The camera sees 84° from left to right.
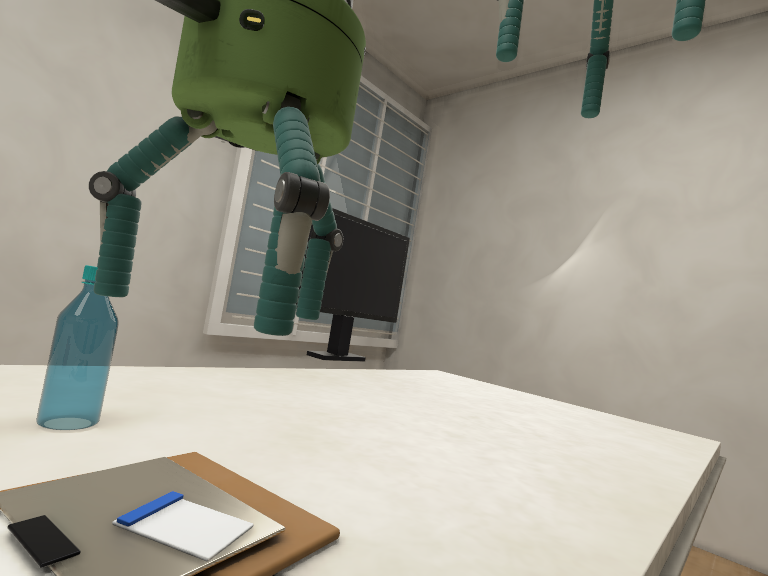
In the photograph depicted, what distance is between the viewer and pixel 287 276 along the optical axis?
151mm

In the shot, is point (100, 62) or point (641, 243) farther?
point (641, 243)

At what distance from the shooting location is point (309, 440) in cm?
62.9

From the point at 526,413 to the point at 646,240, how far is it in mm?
2001

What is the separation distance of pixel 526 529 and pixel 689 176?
9.102 ft

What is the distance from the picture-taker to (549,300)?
2.930 meters

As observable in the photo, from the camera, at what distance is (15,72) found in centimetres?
184.8

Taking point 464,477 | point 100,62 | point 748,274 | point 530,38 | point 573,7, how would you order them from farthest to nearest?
1. point 530,38
2. point 573,7
3. point 748,274
4. point 100,62
5. point 464,477

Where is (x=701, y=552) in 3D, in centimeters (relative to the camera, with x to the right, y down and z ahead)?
(161.9, 134.9, 218.5)

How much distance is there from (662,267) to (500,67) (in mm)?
1895

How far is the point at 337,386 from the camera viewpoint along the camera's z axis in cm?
108.5

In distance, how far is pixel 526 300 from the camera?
3.037m

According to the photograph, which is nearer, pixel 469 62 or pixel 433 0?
pixel 433 0

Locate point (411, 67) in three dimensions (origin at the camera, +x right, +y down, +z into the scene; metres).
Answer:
(0.223, -1.786, 3.469)

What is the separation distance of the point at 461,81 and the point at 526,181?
1081 mm

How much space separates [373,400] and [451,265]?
2.612 meters

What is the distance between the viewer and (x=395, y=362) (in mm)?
3724

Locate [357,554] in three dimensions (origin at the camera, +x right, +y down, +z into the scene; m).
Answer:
(-0.022, 0.222, 0.357)

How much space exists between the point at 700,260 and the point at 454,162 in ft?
6.327

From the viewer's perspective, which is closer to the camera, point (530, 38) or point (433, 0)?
point (433, 0)

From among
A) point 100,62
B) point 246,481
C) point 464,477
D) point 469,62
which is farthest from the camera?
point 469,62

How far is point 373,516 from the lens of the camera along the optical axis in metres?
0.428

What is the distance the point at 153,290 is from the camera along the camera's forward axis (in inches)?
91.85
